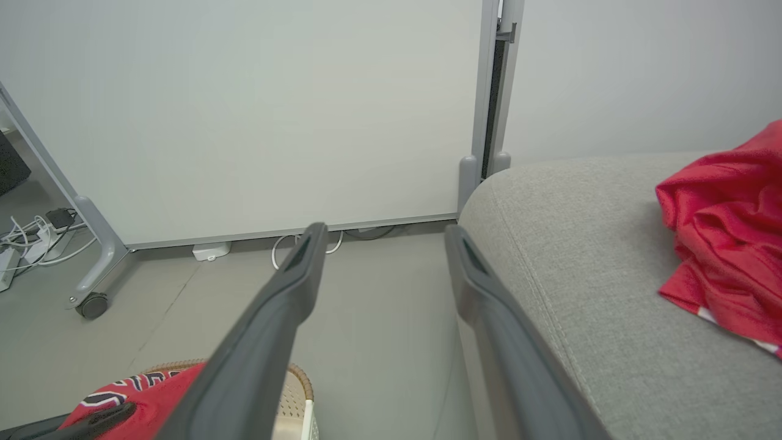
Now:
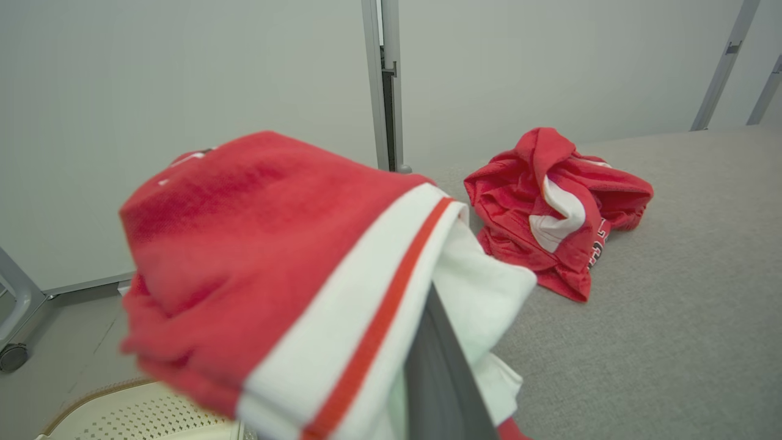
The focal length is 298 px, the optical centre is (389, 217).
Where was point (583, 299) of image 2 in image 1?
out of view
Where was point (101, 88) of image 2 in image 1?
[188, 43]
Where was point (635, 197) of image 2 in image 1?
out of view
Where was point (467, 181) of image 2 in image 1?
[661, 187]
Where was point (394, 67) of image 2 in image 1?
[513, 30]
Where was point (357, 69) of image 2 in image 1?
[467, 31]
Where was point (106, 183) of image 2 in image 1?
[188, 145]
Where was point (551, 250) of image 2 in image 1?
out of view
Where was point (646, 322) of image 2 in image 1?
out of view
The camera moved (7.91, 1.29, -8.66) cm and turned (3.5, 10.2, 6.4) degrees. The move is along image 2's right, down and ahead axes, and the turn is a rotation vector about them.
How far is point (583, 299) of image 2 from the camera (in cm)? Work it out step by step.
In image 1: out of view, so can't triangulate
Estimated depth ≈ 25.5 cm
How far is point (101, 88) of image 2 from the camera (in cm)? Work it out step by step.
In image 1: (188, 43)
Lens distortion: too large to triangulate
Estimated depth ≈ 55.9 cm
